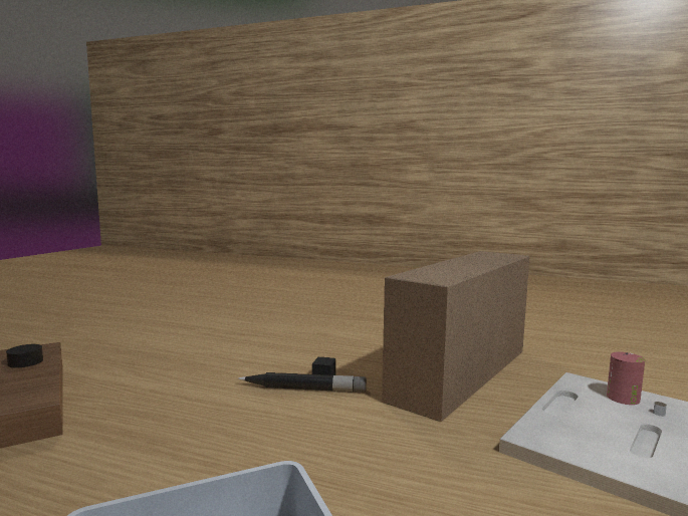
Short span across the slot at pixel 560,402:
1.6 centimetres
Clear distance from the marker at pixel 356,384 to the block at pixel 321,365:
0.7 centimetres
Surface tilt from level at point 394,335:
90°
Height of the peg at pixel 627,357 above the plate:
3.5 centimetres
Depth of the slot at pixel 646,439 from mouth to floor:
0.5 centimetres
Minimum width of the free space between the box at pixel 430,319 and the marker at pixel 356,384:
2.0 centimetres
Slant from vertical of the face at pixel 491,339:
0°
